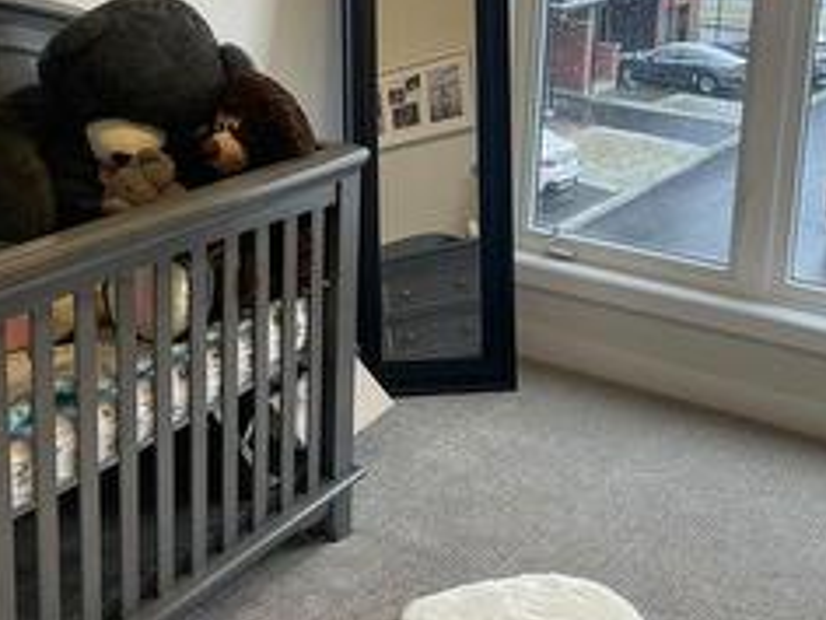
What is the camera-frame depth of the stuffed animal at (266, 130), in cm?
245.5
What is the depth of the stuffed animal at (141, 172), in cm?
240.6
